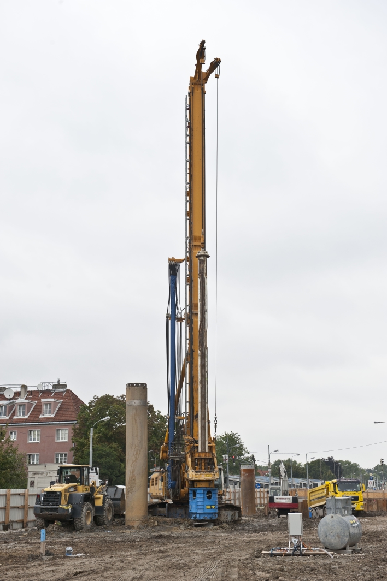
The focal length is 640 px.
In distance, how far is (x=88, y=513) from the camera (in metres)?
27.4

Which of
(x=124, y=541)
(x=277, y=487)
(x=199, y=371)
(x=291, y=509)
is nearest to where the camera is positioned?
(x=124, y=541)

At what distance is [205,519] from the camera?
27.4 metres

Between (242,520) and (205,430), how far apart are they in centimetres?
912

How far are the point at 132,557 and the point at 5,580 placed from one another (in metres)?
4.37

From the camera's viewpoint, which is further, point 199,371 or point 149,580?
point 199,371

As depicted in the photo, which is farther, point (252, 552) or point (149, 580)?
point (252, 552)

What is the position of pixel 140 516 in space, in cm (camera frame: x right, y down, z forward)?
(-249, 1058, 2986)

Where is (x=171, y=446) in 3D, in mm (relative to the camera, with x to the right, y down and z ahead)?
(-1071, 7550, 30859)

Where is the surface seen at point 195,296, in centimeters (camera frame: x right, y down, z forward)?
(12, 31, 3161)

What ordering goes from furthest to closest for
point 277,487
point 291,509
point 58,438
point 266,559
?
point 58,438, point 277,487, point 291,509, point 266,559

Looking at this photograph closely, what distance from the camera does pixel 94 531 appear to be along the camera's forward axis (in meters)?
27.2

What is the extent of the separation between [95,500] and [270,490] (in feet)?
80.6

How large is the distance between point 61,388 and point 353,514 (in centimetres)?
4244

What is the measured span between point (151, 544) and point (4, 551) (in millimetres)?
4691

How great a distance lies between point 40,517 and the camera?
2667cm

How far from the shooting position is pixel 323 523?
17.3m

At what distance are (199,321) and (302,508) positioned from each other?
55.1 ft

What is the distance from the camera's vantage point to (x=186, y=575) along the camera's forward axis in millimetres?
13625

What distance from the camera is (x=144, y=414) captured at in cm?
3119

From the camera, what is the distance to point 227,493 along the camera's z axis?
152 ft

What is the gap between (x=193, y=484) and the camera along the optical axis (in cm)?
2762
